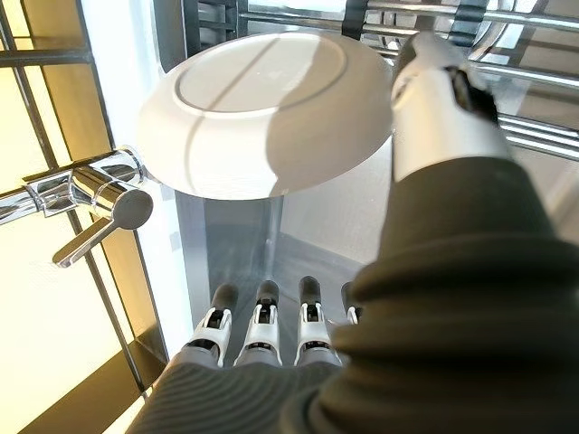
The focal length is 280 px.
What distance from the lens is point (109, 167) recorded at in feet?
0.877

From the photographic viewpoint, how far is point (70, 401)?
0.496m

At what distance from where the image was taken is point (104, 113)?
326 mm

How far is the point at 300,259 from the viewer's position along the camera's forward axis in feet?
1.934

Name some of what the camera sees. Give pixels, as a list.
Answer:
- white plate [261, 108]

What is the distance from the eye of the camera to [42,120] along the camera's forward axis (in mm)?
308

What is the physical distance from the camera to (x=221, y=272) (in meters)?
0.451

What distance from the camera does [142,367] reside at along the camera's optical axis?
56.5 cm

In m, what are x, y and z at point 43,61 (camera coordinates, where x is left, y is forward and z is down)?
(0.243, 0.279, -0.163)

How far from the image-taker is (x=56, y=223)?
0.372 metres

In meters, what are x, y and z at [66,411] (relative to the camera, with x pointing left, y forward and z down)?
(0.384, 0.485, 0.341)
